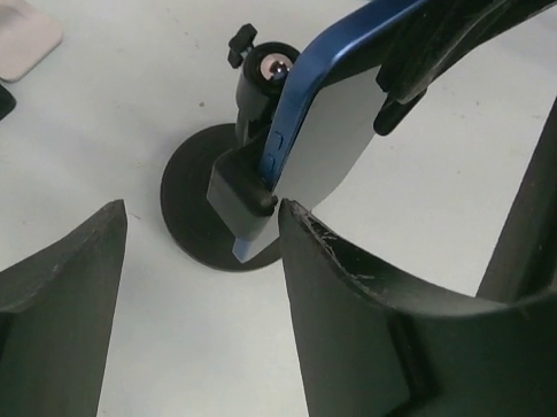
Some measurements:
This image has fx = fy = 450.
[request] tcp to the black round-base stand located at [193, 222] along the approach axis, how far
A. 82 mm
B. 59 mm
C. 42 mm
[reply] A
[request] How far should the hand move laterally to line up with the black round-base stand located at [193, 222], in millimeters?
[reply] 11 mm left
